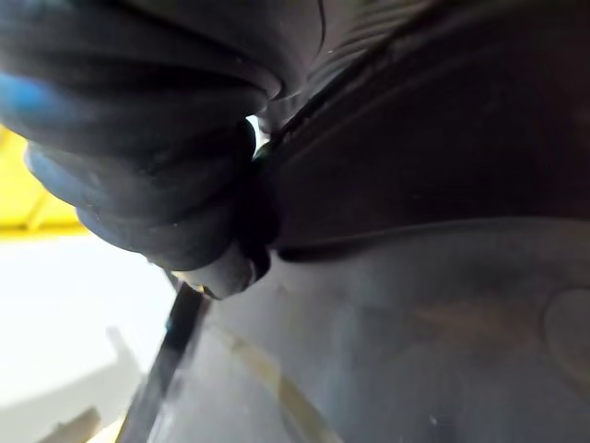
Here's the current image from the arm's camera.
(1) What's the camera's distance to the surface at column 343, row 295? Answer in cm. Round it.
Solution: about 10 centimeters
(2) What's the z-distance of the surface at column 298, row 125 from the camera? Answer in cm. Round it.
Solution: about 7 centimeters
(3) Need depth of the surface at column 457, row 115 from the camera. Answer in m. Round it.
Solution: about 0.06 meters
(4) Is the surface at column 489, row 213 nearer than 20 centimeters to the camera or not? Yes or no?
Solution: yes
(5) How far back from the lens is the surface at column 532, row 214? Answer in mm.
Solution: about 67 millimeters
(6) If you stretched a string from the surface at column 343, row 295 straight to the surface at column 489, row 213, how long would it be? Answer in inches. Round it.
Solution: about 2 inches
